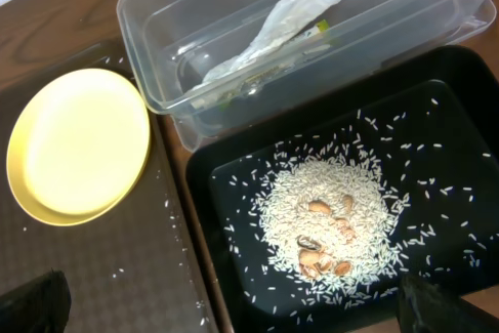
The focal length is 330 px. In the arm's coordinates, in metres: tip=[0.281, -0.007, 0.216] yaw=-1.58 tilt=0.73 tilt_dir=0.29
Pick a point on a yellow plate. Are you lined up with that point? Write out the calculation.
Yellow plate: at (80, 136)
Where the gripper would land if lowered vertically: (290, 279)
Error right in the image ~ -0.237 m
Error up in the image ~ 0.158 m
Image right, in the arm's axes = (cos(yaw), sin(yaw)) = (cos(-1.58), sin(-1.58)) = (-0.009, -1.000)
Image up, in the arm's axes = (-sin(yaw), cos(yaw)) = (1.000, -0.009)
Move = error right * image right + error up * image up = -0.237 * (-0.009, -1.000) + 0.158 * (1.000, -0.009) = (0.160, 0.236) m
Target = tip + move = (0.281, -0.007) + (0.160, 0.236) = (0.441, 0.229) m
Distance to move = sqrt(0.160**2 + 0.236**2) = 0.285 m
Lined up (within 0.02 m)? 0.285 >= 0.02, so no
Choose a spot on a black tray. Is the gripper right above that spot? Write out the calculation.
Black tray: at (473, 123)
Where the gripper would land if lowered vertically: (290, 279)
Error right in the image ~ 0.167 m
Error up in the image ~ 0.136 m
Image right, in the arm's axes = (cos(yaw), sin(yaw)) = (cos(-1.58), sin(-1.58)) = (-0.009, -1.000)
Image up, in the arm's axes = (-sin(yaw), cos(yaw)) = (1.000, -0.009)
Move = error right * image right + error up * image up = 0.167 * (-0.009, -1.000) + 0.136 * (1.000, -0.009) = (0.134, -0.168) m
Target = tip + move = (0.281, -0.007) + (0.134, -0.168) = (0.415, -0.175) m
Distance to move = sqrt(0.134**2 + (-0.168)**2) = 0.215 m
Lined up (within 0.02 m)? 0.215 >= 0.02, so no
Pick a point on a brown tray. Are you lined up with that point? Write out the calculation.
Brown tray: at (141, 323)
Where the gripper would land if lowered vertically: (290, 279)
Error right in the image ~ -0.146 m
Error up in the image ~ -0.044 m
Image right, in the arm's axes = (cos(yaw), sin(yaw)) = (cos(-1.58), sin(-1.58)) = (-0.009, -1.000)
Image up, in the arm's axes = (-sin(yaw), cos(yaw)) = (1.000, -0.009)
Move = error right * image right + error up * image up = -0.146 * (-0.009, -1.000) + (-0.044) * (1.000, -0.009) = (-0.043, 0.146) m
Target = tip + move = (0.281, -0.007) + (-0.043, 0.146) = (0.238, 0.139) m
Distance to move = sqrt((-0.043)**2 + 0.146**2) = 0.152 m
Lined up (within 0.02 m)? 0.152 >= 0.02, so no
